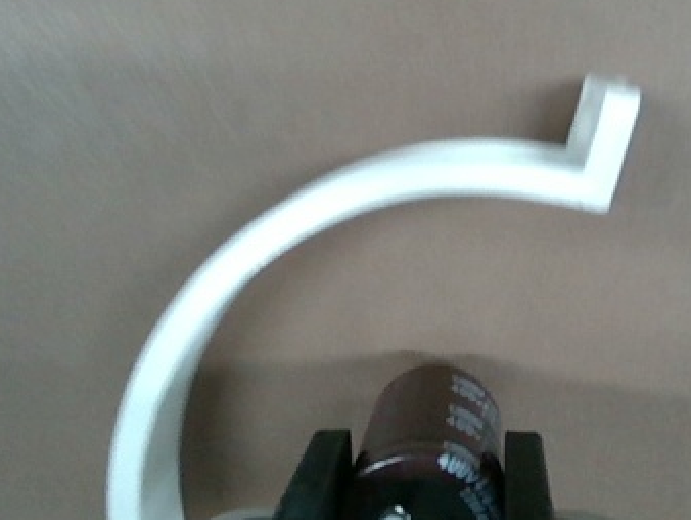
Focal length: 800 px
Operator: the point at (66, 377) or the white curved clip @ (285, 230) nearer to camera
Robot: white curved clip @ (285, 230)
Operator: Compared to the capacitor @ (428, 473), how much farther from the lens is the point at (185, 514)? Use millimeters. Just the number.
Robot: 58
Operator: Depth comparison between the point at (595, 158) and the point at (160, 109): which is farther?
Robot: point at (160, 109)
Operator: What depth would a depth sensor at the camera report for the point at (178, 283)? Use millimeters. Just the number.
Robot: 193
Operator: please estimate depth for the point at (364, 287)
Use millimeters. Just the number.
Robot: 188
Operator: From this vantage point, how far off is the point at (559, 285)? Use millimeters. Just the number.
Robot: 182
